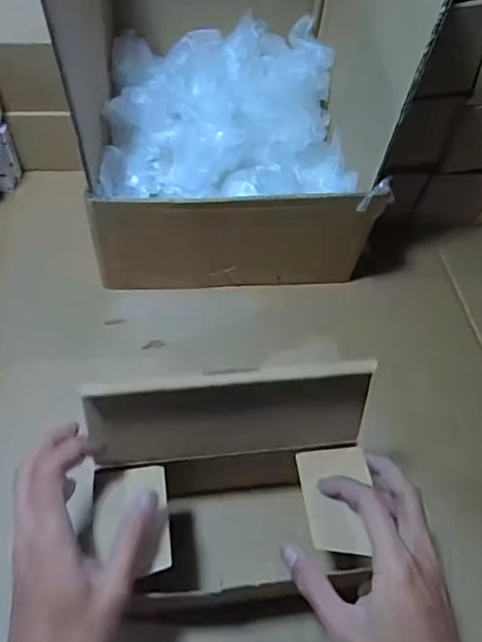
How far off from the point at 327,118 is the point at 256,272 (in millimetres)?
220

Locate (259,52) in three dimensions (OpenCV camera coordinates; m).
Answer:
(0.025, -0.348, 0.634)

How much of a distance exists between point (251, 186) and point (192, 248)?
0.099m

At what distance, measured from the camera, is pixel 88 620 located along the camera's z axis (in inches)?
12.39

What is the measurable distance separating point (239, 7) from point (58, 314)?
43.7 cm

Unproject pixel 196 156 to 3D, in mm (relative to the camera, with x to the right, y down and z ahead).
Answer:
(-47, -173, 520)

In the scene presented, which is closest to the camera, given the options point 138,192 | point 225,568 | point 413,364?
point 225,568

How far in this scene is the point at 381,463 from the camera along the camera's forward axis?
423 mm

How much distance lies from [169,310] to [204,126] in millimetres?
220

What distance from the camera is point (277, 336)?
2.024 feet

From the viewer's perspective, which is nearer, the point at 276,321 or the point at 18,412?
the point at 18,412

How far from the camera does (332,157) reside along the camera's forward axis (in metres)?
0.613

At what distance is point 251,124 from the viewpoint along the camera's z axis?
1.908 feet

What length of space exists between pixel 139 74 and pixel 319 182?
256 mm

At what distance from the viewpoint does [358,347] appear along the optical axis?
2.000 feet

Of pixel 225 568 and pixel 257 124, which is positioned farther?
pixel 257 124

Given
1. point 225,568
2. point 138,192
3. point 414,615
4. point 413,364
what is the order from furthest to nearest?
point 413,364 → point 138,192 → point 225,568 → point 414,615

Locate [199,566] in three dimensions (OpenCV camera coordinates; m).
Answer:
(-0.037, 0.208, 0.458)

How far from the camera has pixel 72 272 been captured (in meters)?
0.585

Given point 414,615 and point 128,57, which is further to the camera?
point 128,57

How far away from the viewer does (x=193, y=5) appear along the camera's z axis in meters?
0.594

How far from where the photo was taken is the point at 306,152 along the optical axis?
0.613m

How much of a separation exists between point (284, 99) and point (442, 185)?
224 millimetres
